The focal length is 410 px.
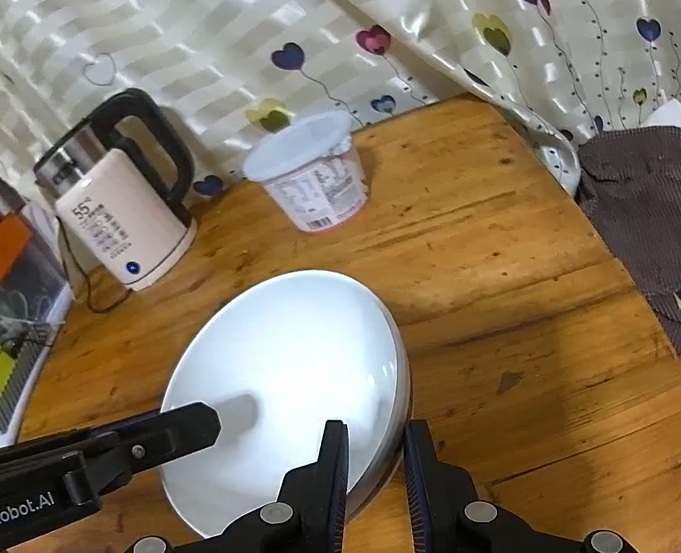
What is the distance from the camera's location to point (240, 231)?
510 mm

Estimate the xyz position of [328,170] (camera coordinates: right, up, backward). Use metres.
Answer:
(-0.011, 0.097, -0.372)

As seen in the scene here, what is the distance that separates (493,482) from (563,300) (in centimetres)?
12.9

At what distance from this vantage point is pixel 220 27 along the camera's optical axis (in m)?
0.509

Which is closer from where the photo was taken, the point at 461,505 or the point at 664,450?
the point at 461,505

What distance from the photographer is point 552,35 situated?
0.454 meters

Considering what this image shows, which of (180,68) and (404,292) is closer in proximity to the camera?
(404,292)

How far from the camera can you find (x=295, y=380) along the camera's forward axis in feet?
0.586

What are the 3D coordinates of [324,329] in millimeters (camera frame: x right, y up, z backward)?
(-7, -22, -172)

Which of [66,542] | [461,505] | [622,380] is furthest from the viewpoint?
[66,542]

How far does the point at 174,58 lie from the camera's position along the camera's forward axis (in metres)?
0.524

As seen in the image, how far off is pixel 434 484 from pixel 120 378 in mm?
434

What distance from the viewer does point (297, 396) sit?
0.176 meters

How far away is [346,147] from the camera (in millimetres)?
364

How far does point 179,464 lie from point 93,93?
21.94 inches

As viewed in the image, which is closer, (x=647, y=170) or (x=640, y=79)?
(x=647, y=170)

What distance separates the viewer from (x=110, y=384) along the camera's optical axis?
0.415 meters

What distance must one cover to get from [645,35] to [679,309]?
0.474 meters

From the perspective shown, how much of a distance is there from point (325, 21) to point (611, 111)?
514 mm

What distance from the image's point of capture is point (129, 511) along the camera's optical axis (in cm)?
27.7

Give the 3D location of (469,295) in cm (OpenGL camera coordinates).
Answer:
(9.1, -1.3, -28.3)

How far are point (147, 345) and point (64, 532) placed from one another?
0.233 metres

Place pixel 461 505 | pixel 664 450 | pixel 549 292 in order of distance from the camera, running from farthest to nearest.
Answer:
pixel 549 292 > pixel 664 450 > pixel 461 505
